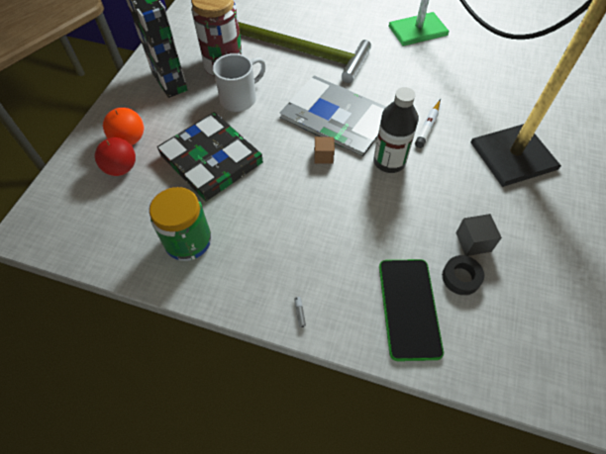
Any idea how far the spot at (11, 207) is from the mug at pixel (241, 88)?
~109.0 centimeters
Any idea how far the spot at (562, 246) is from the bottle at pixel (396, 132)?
~32.1 centimeters
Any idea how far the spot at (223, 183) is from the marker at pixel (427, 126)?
~38.4 centimeters
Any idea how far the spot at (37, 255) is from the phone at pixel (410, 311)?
~58.3 centimeters
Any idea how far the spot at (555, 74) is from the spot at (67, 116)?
~164.7 centimeters
